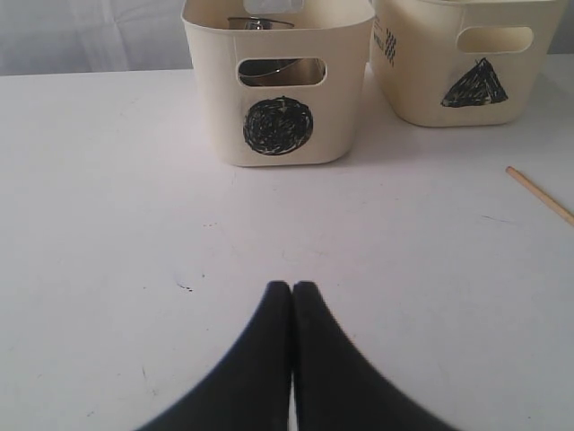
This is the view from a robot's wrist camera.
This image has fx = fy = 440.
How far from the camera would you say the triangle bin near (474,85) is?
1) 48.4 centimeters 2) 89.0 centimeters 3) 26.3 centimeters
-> 1
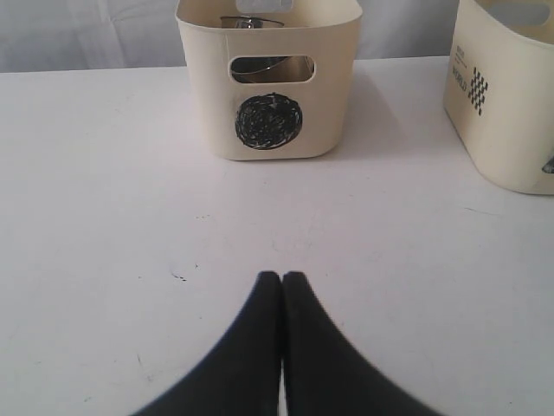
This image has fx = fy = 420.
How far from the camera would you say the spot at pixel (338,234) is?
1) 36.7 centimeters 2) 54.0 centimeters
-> 1
